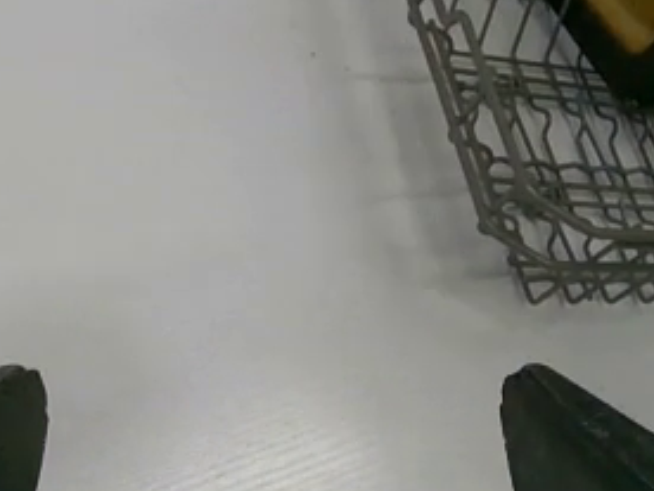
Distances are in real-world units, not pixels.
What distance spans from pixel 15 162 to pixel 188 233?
0.09 m

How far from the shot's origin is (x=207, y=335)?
437 mm

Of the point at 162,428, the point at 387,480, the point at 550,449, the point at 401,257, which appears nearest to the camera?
the point at 550,449

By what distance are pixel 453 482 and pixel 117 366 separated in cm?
17.3

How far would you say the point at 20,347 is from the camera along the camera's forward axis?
1.303 ft

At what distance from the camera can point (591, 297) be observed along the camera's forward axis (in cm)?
55.5

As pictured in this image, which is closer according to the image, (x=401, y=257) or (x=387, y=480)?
(x=387, y=480)

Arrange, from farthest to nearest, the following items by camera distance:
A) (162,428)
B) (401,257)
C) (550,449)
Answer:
1. (401,257)
2. (162,428)
3. (550,449)

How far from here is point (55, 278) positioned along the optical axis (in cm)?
42.0

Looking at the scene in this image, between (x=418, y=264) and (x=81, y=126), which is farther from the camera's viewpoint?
(x=418, y=264)

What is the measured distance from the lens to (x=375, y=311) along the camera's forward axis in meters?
0.48

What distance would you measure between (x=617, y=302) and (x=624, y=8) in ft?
0.62

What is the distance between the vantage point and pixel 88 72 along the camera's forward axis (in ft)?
1.59

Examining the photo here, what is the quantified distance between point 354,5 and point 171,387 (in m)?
0.29

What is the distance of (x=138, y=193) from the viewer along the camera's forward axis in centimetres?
46.0

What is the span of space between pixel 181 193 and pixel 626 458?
1.282 ft

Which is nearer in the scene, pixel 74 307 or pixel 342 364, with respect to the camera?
pixel 74 307

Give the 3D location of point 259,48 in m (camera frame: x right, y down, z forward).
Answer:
(-0.040, -0.114, 0.543)

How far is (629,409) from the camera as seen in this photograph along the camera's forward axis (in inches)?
20.62

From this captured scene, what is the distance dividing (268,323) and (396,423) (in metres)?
0.08

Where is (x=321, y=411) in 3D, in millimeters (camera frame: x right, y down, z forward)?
(-3, 80, 442)

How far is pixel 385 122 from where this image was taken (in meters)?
0.56

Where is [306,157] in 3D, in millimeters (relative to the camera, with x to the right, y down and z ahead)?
(-11, -48, 517)
